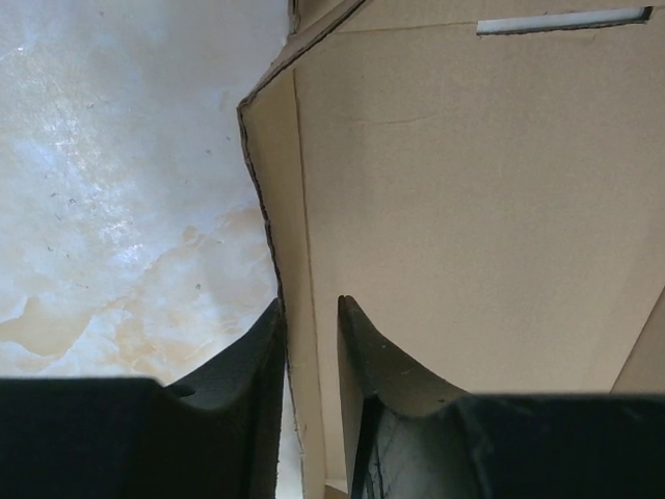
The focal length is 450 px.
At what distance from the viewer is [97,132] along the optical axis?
14.3 centimetres

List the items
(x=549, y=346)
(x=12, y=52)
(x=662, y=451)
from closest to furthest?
(x=662, y=451), (x=12, y=52), (x=549, y=346)

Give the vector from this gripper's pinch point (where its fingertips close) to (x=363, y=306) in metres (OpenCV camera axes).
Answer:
(0.020, 0.006, 0.056)

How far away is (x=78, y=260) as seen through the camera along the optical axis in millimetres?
168

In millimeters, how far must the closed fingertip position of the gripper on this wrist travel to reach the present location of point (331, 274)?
45

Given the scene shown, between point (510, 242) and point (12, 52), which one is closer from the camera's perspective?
point (12, 52)

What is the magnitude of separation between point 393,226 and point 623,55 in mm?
99

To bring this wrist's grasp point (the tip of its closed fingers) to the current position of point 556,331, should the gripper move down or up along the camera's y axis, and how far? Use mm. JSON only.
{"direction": "down", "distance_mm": 22}

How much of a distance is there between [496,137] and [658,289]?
0.422 ft

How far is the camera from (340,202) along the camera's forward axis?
17.4cm

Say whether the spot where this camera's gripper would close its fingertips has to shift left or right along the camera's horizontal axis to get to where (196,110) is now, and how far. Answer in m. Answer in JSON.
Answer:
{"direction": "left", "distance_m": 0.038}

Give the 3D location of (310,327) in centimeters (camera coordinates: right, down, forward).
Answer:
(-1.0, 3.5, 20.0)

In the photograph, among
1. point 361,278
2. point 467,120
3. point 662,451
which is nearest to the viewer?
point 662,451

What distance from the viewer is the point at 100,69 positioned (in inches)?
5.24

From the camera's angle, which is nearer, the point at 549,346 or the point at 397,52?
the point at 397,52

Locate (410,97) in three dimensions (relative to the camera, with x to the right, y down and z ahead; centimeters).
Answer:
(2.7, -5.3, 15.6)

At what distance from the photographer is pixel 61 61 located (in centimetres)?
13.0

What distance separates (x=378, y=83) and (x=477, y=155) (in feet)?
0.159

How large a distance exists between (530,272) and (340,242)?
0.092 meters

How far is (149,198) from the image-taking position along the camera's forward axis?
0.523 feet

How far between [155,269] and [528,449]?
0.549 feet

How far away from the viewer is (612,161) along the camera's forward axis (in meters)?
0.182

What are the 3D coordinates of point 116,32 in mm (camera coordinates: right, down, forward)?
(-64, -64, 129)

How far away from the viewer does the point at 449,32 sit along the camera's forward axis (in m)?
0.146

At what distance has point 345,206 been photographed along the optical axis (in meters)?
0.176

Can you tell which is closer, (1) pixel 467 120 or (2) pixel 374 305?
(1) pixel 467 120

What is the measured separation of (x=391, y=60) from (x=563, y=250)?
0.118 m
